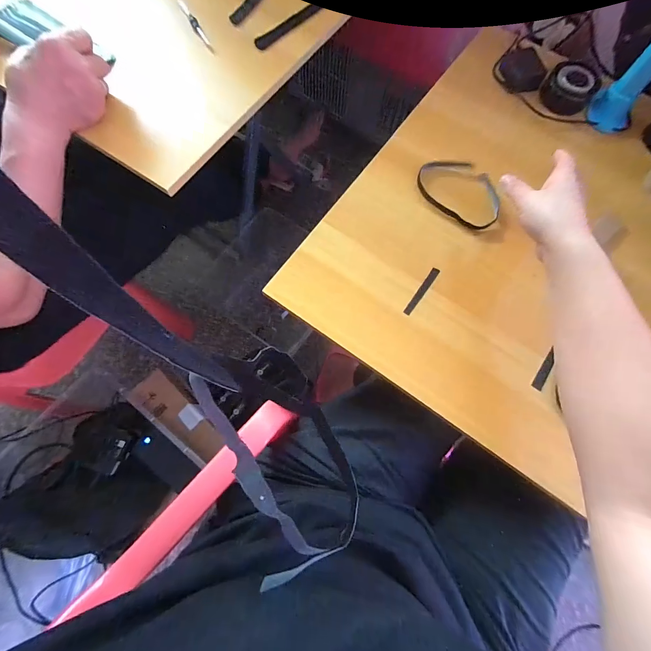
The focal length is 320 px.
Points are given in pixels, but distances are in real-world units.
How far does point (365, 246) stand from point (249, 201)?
507mm

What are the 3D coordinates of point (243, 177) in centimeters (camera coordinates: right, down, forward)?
(-19.9, -35.8, 78.2)

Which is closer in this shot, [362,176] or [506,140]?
[362,176]

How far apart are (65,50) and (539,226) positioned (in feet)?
1.783

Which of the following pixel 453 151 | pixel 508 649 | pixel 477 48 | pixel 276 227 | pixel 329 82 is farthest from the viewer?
pixel 329 82

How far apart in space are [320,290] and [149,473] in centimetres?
53.0

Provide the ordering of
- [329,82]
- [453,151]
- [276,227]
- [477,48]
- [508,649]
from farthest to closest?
[329,82] → [276,227] → [477,48] → [453,151] → [508,649]

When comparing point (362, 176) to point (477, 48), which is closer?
point (362, 176)

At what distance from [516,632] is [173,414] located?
2.086 ft

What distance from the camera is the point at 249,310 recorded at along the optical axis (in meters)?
0.891

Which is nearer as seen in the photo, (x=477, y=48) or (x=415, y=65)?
(x=477, y=48)

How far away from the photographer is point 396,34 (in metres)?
0.871

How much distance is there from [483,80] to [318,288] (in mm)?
476

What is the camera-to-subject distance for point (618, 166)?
1.652ft

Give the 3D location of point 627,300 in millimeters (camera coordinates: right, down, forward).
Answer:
(228, -19, 244)

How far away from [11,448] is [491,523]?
749mm

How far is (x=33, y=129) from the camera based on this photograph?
14.38 inches

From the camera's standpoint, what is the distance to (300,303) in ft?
1.284

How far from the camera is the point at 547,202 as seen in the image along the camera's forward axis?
29.8 centimetres

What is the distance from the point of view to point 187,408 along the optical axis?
0.669 meters

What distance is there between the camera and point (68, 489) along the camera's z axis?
577 millimetres

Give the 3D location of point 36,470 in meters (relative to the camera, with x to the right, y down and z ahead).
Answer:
(-0.509, 0.254, 0.567)

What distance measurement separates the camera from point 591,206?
477 millimetres
